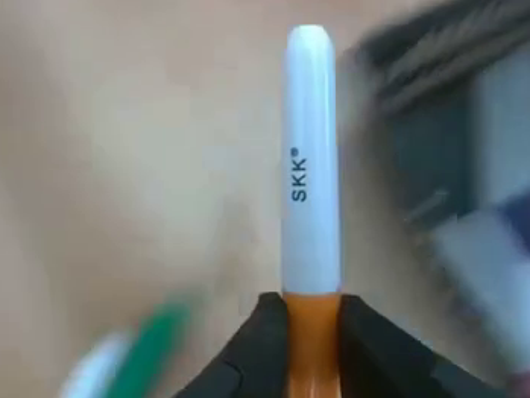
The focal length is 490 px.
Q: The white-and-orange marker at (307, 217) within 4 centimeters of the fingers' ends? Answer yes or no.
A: yes
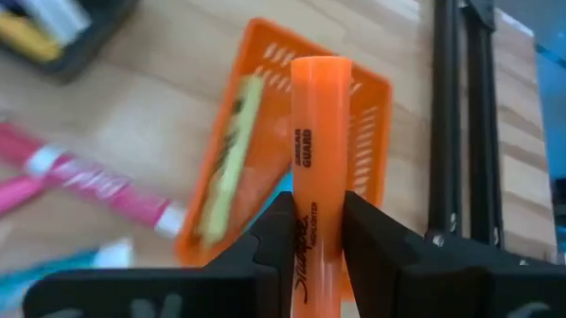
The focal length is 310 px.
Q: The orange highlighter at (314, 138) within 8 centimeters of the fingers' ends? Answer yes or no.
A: yes
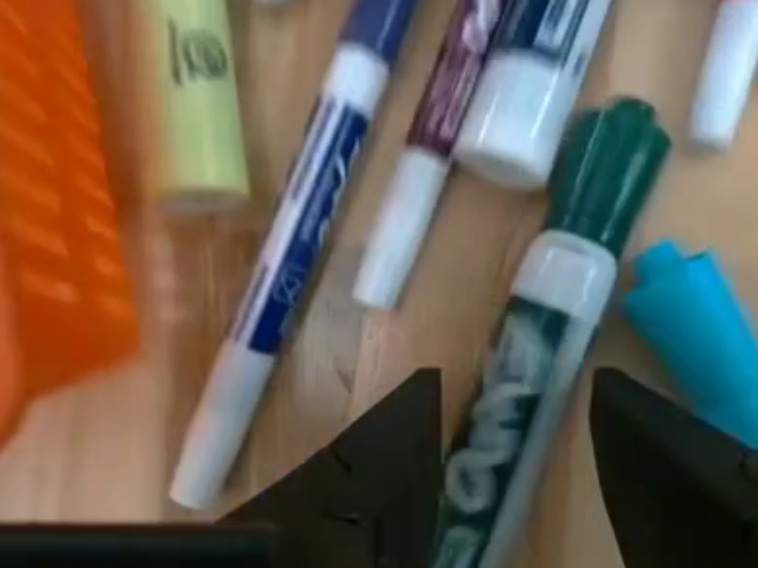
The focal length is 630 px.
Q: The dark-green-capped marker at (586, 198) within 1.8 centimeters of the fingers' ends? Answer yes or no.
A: no
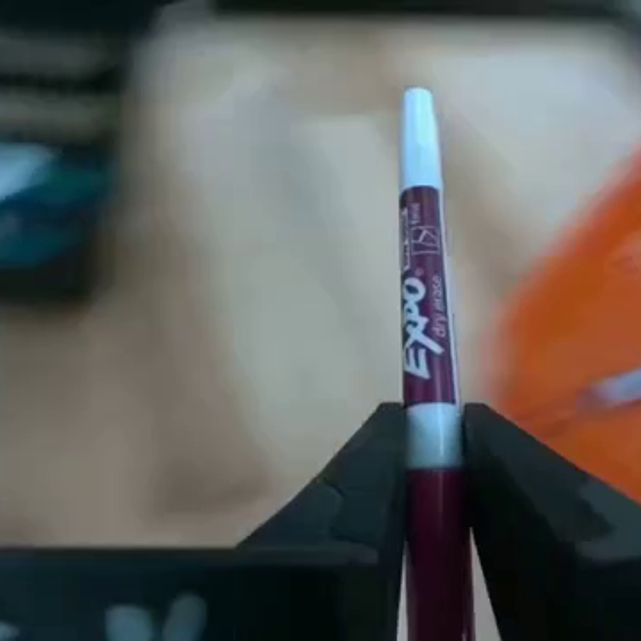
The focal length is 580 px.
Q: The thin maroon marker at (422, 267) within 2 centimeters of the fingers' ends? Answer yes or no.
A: no
